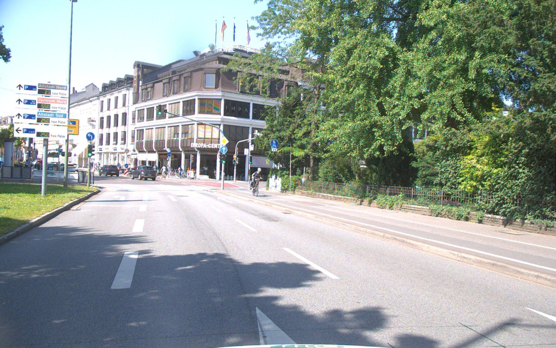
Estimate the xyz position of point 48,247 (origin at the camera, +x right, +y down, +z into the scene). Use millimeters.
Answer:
(-4697, 1455, 9381)

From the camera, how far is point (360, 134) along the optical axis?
2125 centimetres

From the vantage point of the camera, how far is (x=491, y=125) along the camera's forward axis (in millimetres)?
12586

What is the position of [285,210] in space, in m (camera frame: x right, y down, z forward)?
(0.14, 1.67, 20.56)

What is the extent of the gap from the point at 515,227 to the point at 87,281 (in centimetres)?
1235

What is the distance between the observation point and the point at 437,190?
18350 millimetres

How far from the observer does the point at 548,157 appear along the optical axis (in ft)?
44.1

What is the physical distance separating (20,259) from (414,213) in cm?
1480

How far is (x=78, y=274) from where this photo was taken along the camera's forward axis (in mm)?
7015

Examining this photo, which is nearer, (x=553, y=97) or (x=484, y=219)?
(x=553, y=97)

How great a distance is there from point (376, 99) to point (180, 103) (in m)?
51.1

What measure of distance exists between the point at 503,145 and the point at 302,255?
875cm

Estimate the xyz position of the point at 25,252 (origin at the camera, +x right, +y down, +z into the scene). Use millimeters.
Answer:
(-4889, 1466, 8912)

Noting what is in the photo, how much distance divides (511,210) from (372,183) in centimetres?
927

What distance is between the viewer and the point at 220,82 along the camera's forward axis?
6376 centimetres

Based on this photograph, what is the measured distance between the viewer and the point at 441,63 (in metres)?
18.3

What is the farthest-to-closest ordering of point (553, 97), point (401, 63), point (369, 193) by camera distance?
point (369, 193), point (401, 63), point (553, 97)

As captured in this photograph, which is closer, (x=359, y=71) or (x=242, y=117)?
(x=359, y=71)

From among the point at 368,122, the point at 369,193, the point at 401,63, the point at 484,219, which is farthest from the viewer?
the point at 369,193

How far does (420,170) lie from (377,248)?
9926 mm

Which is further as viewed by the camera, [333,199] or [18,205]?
[333,199]

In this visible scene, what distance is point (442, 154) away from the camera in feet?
58.3

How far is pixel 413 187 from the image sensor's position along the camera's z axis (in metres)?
22.8
